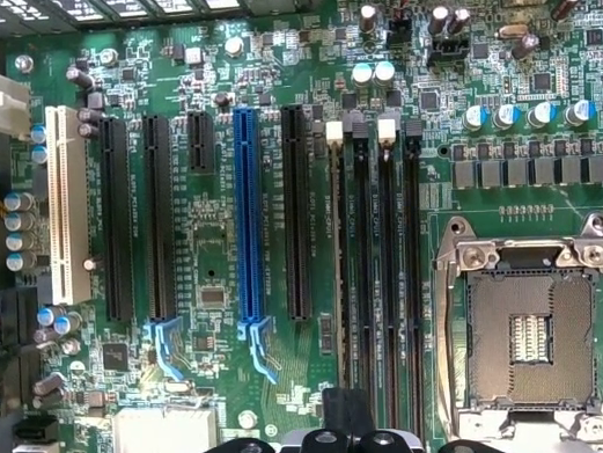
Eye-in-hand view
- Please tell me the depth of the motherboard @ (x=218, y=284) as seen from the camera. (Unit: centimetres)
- 20.5 centimetres
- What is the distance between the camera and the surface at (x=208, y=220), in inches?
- 8.1 inches
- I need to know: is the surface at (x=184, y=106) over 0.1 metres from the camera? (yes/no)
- yes
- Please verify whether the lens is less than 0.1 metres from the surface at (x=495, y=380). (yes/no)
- no
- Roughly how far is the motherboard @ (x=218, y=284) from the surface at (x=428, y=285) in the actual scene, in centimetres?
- 9.2 centimetres
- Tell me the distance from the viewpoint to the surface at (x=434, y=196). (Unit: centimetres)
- 19.3 centimetres
